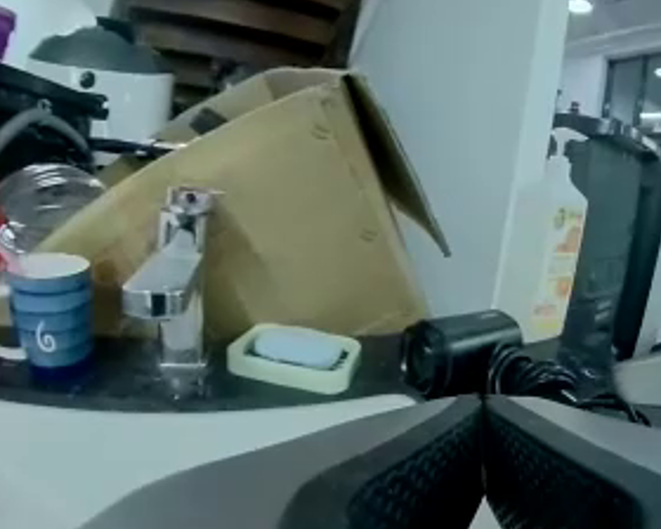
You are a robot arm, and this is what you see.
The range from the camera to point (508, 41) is seventy centimetres.
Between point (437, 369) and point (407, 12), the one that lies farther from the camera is point (407, 12).
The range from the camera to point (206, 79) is two hundred sixteen centimetres.
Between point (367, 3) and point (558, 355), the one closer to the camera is point (558, 355).
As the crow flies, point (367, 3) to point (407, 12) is eighty-two centimetres.
